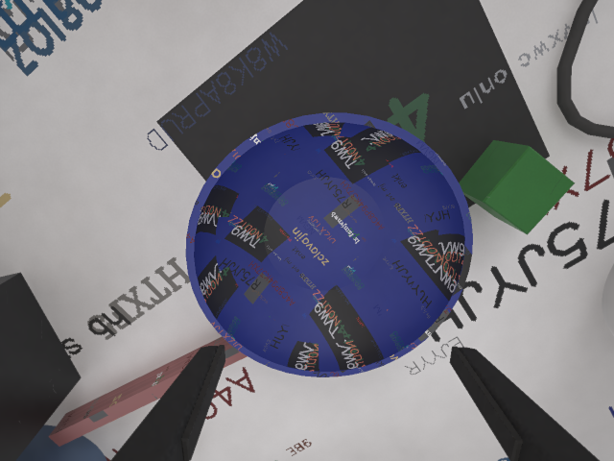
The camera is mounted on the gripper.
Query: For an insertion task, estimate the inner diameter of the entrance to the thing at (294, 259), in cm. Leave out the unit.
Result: 11.2
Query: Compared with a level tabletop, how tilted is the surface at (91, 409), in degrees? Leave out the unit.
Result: 90
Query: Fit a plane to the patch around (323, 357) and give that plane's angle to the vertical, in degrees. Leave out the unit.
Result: 25
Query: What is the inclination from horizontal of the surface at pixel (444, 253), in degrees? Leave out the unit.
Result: 58
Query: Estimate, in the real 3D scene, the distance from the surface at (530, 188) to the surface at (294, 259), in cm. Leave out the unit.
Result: 10.9
